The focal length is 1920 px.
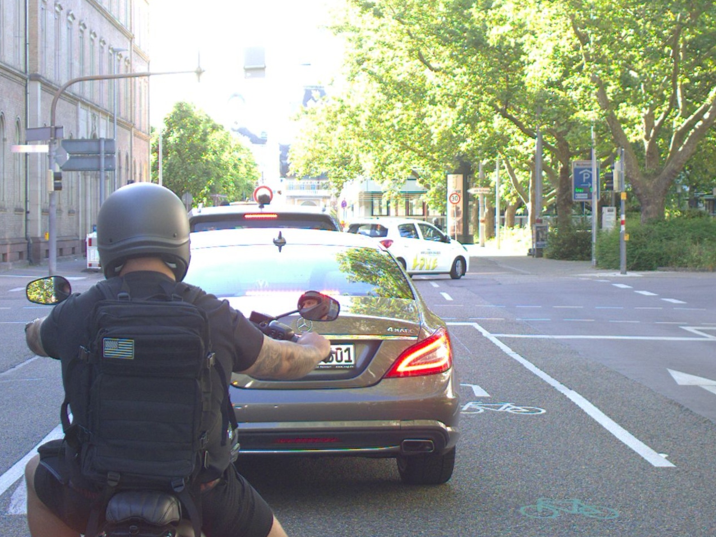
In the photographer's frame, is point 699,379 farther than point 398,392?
Yes

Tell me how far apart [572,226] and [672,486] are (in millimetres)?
61744

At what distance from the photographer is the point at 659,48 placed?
5393 centimetres

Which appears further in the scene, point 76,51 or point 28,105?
point 76,51

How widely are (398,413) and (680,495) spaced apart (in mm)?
1943

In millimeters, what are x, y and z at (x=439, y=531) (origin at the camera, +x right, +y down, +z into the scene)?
(394, 1268, 9357)

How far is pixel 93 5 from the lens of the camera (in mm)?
70449

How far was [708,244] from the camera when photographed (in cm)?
5380

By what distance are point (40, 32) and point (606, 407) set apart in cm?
4661

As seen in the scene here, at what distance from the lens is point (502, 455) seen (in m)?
12.3

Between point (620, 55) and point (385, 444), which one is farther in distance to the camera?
point (620, 55)

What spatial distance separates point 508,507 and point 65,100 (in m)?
54.6

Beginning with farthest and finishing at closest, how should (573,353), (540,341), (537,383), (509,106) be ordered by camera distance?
1. (509,106)
2. (540,341)
3. (573,353)
4. (537,383)

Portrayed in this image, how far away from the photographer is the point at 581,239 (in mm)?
71554

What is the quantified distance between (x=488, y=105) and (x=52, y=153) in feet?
61.9

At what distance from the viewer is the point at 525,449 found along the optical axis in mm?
12692

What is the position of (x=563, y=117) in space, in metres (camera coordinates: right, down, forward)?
(7.37, -5.40, 69.09)

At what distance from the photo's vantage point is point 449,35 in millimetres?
75484

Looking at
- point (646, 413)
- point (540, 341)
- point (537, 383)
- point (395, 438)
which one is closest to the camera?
point (395, 438)

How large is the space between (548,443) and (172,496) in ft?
27.3

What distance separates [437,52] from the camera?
76.2m

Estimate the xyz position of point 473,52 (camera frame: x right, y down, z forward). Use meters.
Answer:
(4.24, -7.89, 70.54)

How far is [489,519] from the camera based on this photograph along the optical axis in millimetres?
9797
